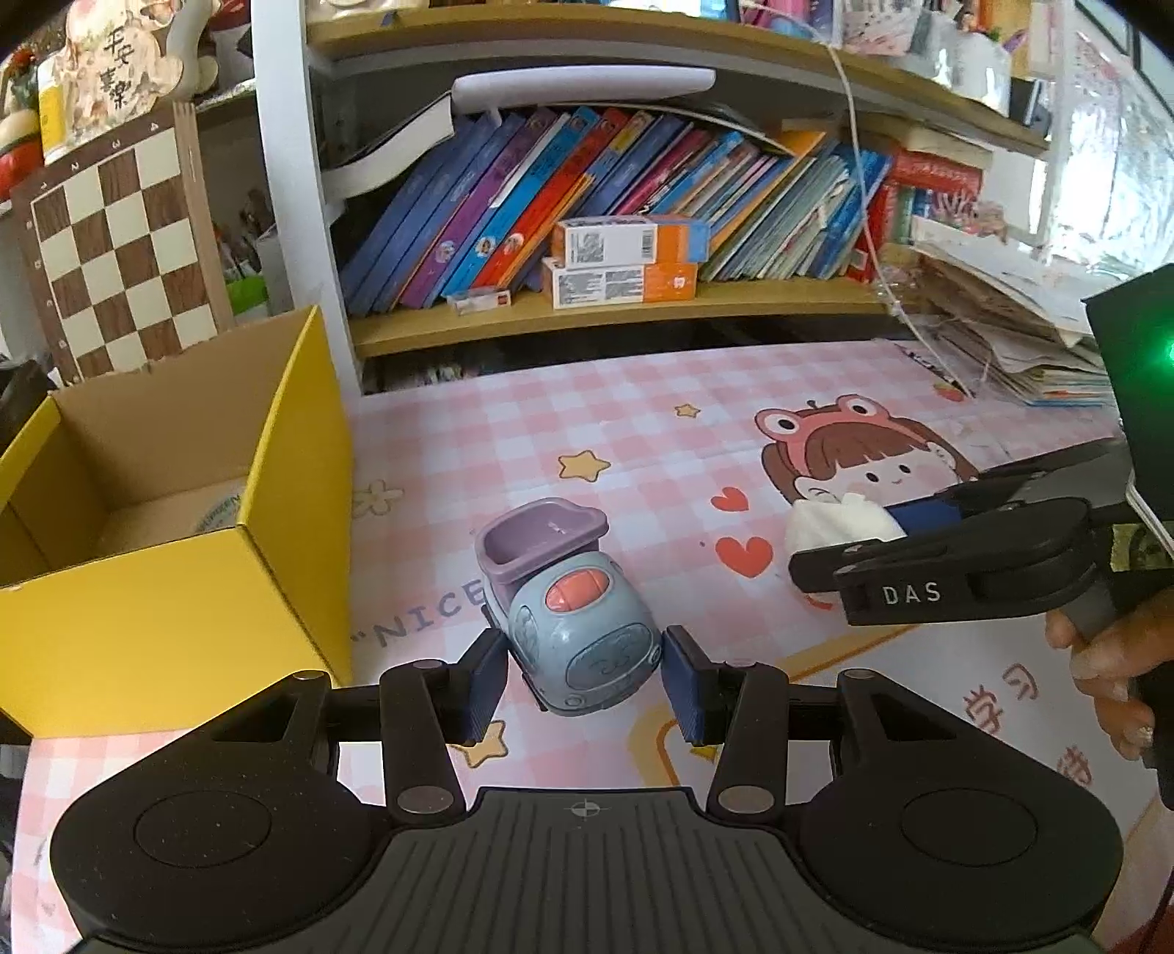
From the look of it, the blue-grey toy car located at column 581, row 632 is 13 cm from the camera.
From the look of it, the open yellow box located at column 168, row 624 is 16 cm from the camera.
The object referred to as the blue-grey toy car located at column 581, row 632 is roughly 6 cm long.
Width-wise, the blue-grey toy car located at column 581, row 632 comes in at 4 cm.
